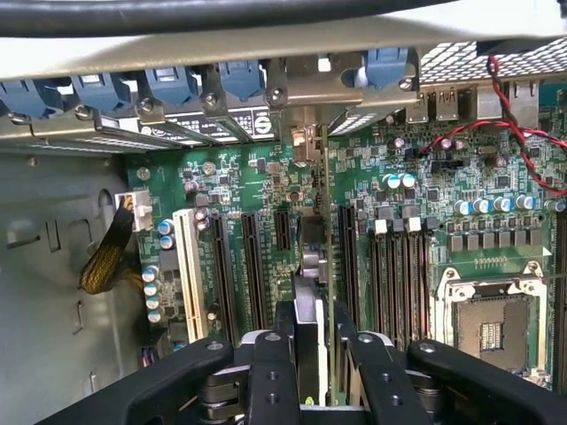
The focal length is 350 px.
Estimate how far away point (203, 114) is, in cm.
11.7
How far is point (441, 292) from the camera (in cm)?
23.0
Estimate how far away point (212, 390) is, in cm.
9.6
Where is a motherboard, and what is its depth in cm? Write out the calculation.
Position in the image: (444, 236)
Opposite edges: (153, 216), (561, 259)
Apparent size = sqrt((561 - 153)^2 + (259 - 216)^2) = 410 px
True size ≈ 26.9 cm
Distance from the camera = focal length * true size / apparent size = 350 * 26.9 / 410 = 23.0 cm
